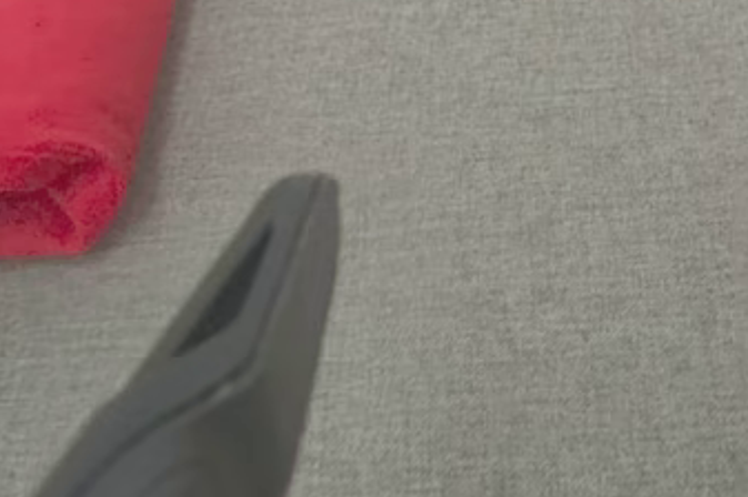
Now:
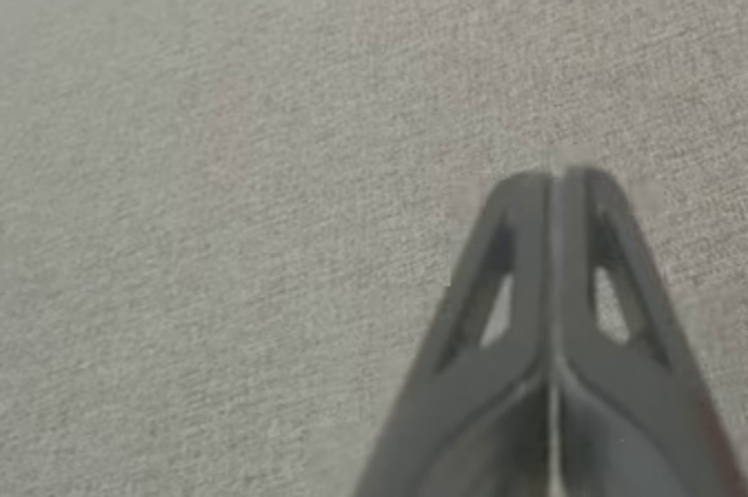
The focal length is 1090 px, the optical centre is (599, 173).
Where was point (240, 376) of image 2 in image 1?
[94, 318]
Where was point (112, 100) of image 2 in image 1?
out of view
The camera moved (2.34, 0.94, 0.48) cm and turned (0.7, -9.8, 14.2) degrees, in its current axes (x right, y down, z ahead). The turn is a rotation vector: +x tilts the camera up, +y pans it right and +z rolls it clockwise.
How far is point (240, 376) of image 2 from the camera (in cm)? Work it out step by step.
Same point in image 1: (94, 318)
Lens distortion: small
Corrected for the turn = (94, 318) rotated by (-0.7, 9.8, -14.2) degrees = (352, 414)
Shift in x = 352 - 240 = 112 px
Pixels from centre = 352 - 599 = -247 px
Depth = (focal length · move right - pixels from centre · move ahead) / shift = (1090 · 2.34 - (-247) · 0.48) / 112 = (2550.6 - (-118.56)) / 112 = 2669.16 / 112 = 23.8 cm
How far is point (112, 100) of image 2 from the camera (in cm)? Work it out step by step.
Same point in image 1: out of view, so can't triangulate
Depth ≈ 33.6 cm
